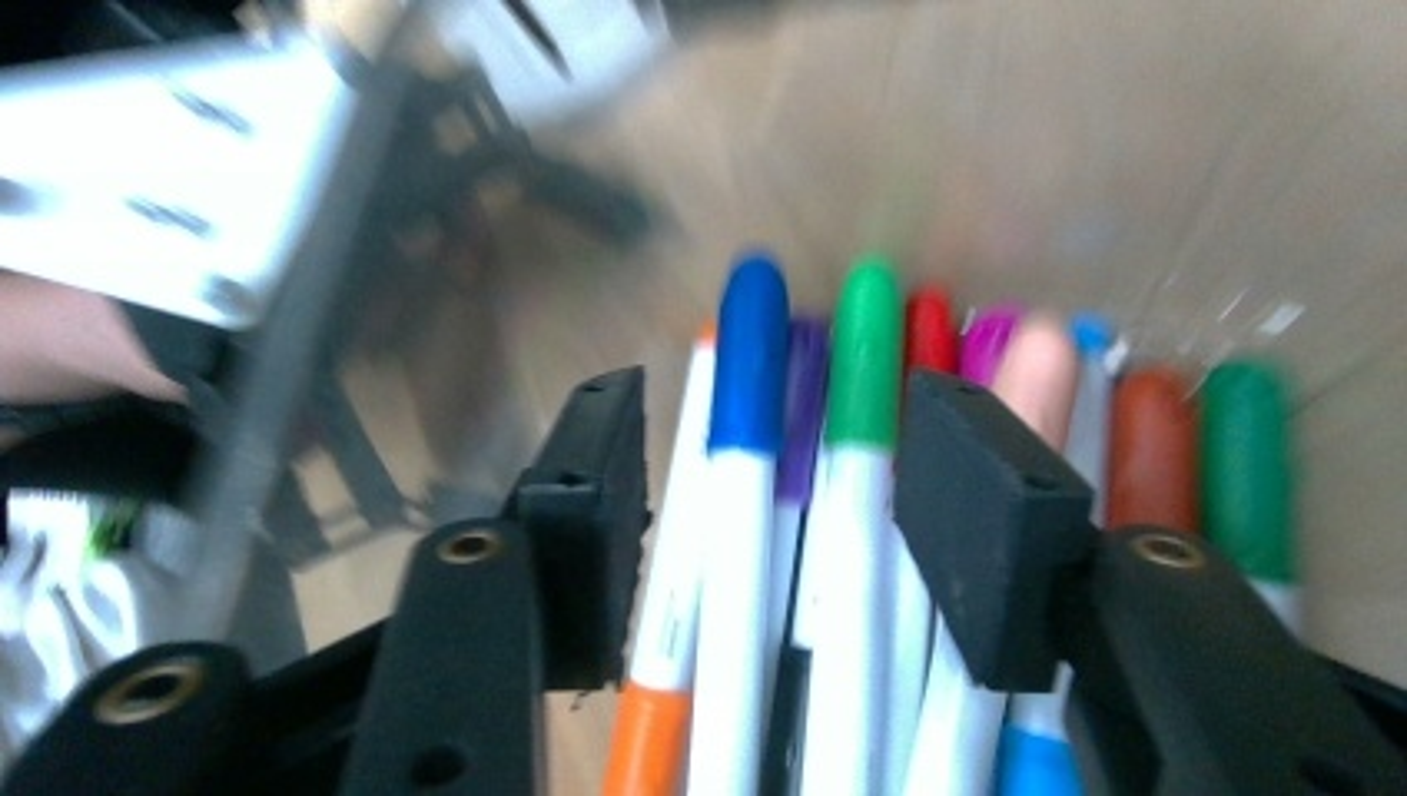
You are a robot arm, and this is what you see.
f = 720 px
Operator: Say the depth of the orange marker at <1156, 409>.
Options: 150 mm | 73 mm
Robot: 150 mm
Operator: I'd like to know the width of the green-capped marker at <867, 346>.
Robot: 15 mm
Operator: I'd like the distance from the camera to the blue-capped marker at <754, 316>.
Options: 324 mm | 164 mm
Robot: 164 mm
